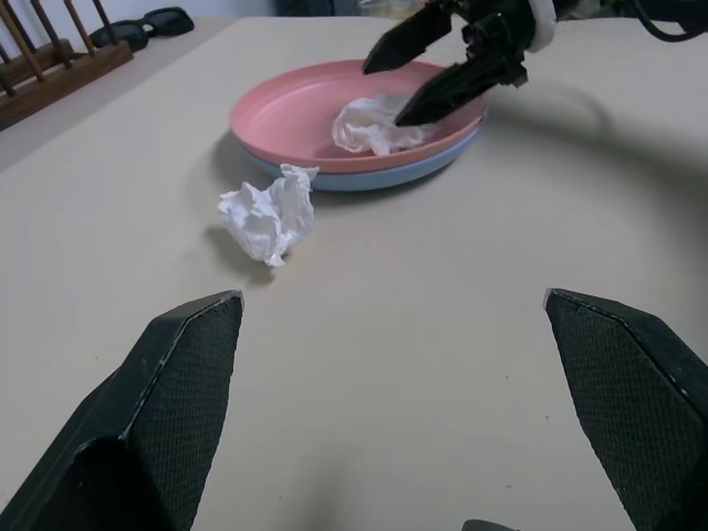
Input: Depth check: which is nearer the camera, the blue plate at pixel column 365, row 178 or the surface at column 678, row 342? Format: JSON
Output: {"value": "surface at column 678, row 342"}
Input: Depth check: which is nearer the camera, the surface at column 646, row 330 or the surface at column 444, row 113? Format: JSON
Output: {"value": "surface at column 646, row 330"}
Input: Depth check: which is nearer the camera, the surface at column 420, row 221 or the surface at column 339, row 449? Format: JSON
Output: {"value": "surface at column 339, row 449"}
Input: How far from the camera would you say the surface at column 364, row 225 is in centimeters? Format: JSON
Output: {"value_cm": 27.0}
Input: depth of the surface at column 414, row 193
(in centimeters) Format: JSON
Output: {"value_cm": 28.8}
